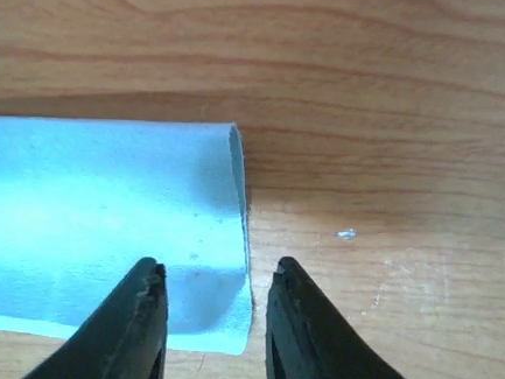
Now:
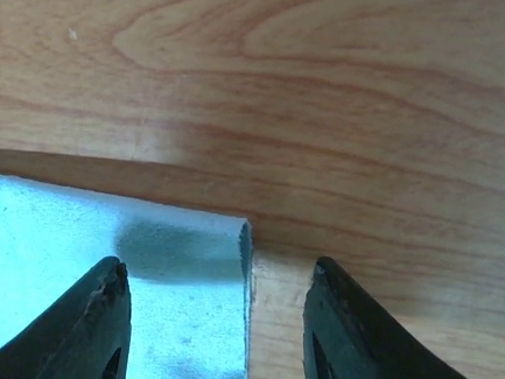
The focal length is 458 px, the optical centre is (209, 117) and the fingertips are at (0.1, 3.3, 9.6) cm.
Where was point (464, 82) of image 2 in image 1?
out of view
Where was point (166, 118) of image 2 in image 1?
[166, 52]
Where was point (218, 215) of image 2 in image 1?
[211, 123]
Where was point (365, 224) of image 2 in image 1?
[337, 126]
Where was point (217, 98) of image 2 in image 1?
[206, 30]
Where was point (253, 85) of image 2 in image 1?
[234, 16]
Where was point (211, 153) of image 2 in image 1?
[205, 78]
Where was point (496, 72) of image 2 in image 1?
out of view
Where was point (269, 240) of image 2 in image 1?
[258, 151]
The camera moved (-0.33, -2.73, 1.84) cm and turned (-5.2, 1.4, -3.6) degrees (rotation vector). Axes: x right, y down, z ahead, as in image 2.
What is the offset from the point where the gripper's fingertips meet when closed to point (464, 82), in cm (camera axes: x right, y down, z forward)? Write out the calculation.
Match in image 1: out of view, so can't triangulate
Depth ≈ 7.9 cm
Right of the camera = (x − centre x) × depth ÷ focal length = (464 − 209) × 7.9 ÷ 458 = 4.4 cm
Down from the camera = (y − centre y) × depth ÷ focal length = (82 − 117) × 7.9 ÷ 458 = -0.6 cm
Offset = (right, down, depth) − fingertips = (4.4, -0.6, 7.9) − (0.1, 3.3, 9.6) = (4.3, -3.9, -1.7) cm
Between the fingers? no
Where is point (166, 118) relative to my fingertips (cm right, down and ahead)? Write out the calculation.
Match in image 1: (166, 52)
Lens distortion: small
Without the rotation = (166, 52) rotated by (5.2, -1.4, 3.6) degrees = (159, 6)
Shift in y = 6 − 118 = -112 px
Pixels from centre = 6 − 117 = -111 px
Depth = (focal length × move down − pixels from centre × move ahead) ÷ shift = (458 × (-2.73) − (-111) × 1.84) ÷ (-112) = (-1250.34 − (-204.24)) ÷ (-112) = -1046.1 ÷ (-112) = 9.3 cm
Right of the camera = (x − centre x) × depth ÷ focal length = (166 − 209) × 9.3 ÷ 458 = -0.9 cm
Down from the camera = (y − centre y) × depth ÷ focal length = (118 − 117) × 9.3 ÷ 458 = 0.0 cm
Offset = (right, down, depth) − fingertips = (-0.9, 0.0, 9.3) − (0.1, 3.3, 9.6) = (-1.0, -3.3, -0.3) cm
Between the fingers? no
